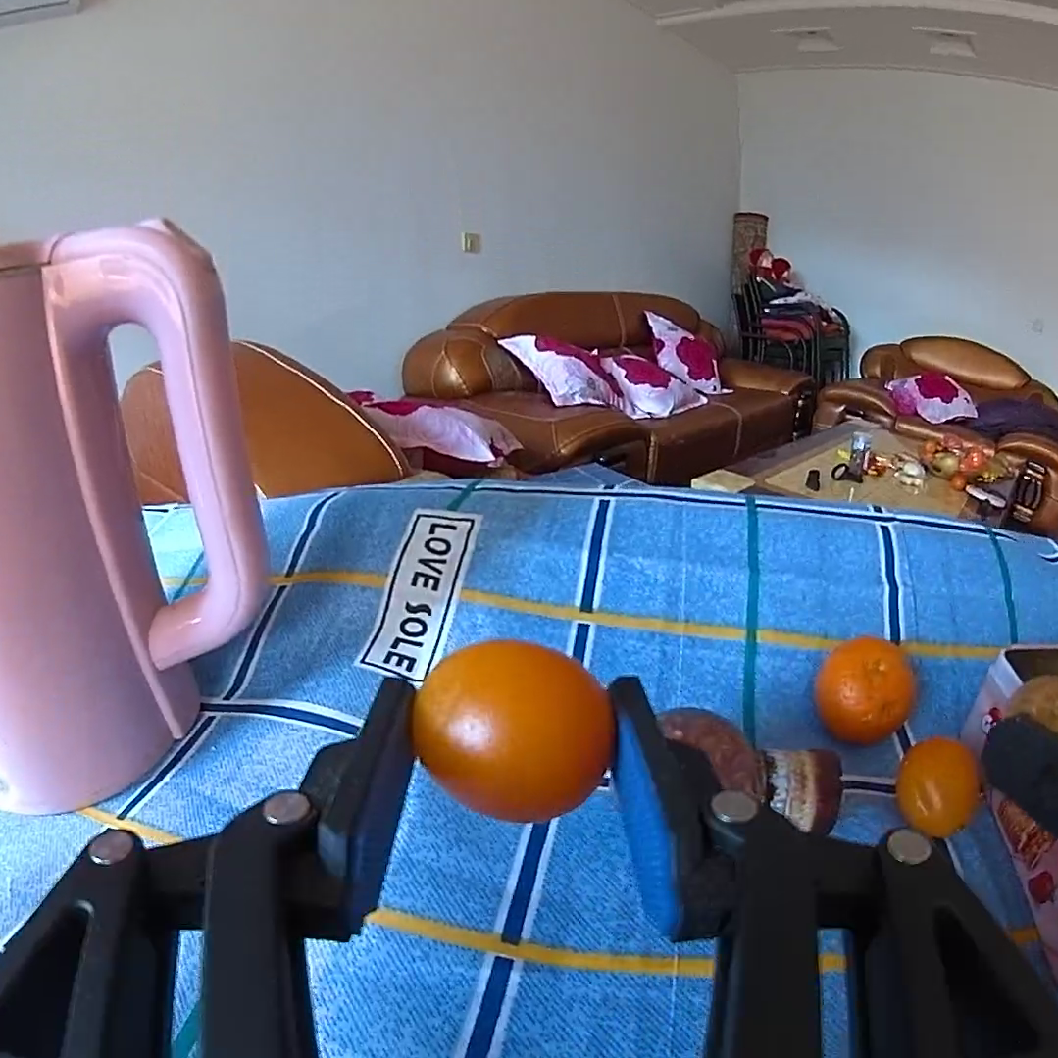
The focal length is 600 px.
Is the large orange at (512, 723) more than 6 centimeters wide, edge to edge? nope
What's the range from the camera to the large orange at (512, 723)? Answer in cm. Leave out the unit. 10.1
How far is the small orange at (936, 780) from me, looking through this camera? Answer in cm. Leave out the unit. 16.5
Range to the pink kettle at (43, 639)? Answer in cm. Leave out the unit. 16.7
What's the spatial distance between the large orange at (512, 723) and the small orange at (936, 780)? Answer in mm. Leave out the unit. 178
